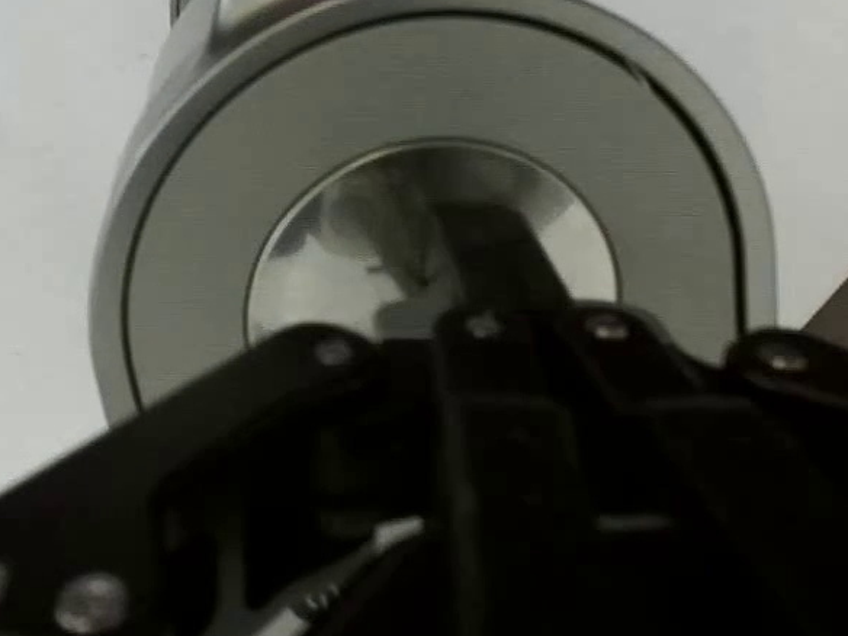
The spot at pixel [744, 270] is 302 millimeters above the table.
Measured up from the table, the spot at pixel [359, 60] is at 299 millimeters.
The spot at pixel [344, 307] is 297 millimeters above the table.
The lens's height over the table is 457 millimeters.
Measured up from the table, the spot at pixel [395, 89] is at 299 millimeters.
